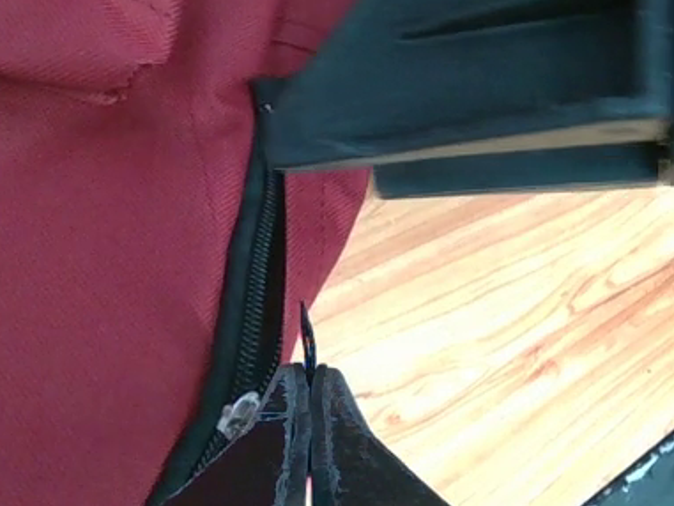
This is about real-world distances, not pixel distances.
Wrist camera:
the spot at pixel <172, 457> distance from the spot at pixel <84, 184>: 0.07 meters
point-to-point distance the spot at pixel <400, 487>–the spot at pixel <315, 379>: 0.05 meters
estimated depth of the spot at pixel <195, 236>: 0.20 meters
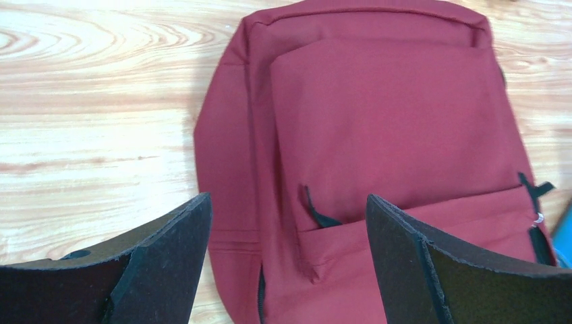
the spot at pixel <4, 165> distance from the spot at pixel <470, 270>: 0.37 meters
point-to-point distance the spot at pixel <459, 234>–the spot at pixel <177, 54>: 0.33 meters
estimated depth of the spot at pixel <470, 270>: 0.06 meters
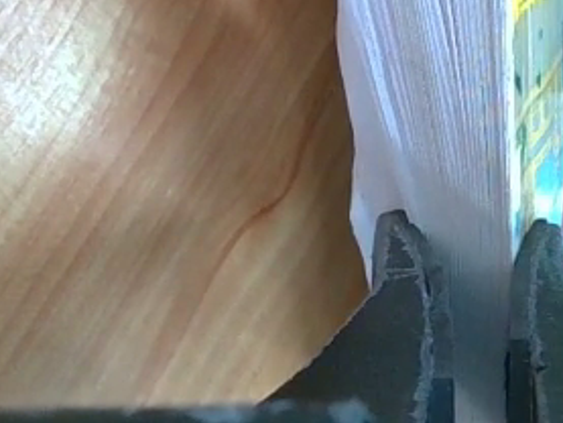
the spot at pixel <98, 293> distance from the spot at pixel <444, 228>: 0.06 meters
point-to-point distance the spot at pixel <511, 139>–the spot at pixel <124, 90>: 0.06 meters
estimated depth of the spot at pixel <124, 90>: 0.15 meters
